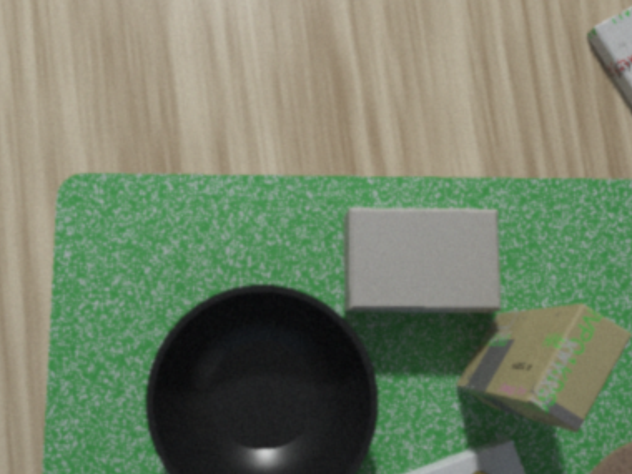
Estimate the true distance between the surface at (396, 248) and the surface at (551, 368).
3.2 inches.
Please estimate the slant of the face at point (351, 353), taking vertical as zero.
25 degrees.
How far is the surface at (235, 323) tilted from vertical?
42 degrees.
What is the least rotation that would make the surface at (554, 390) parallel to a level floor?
0 degrees.
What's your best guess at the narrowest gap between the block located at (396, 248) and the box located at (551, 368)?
0.2 inches.
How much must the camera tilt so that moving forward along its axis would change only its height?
11 degrees.
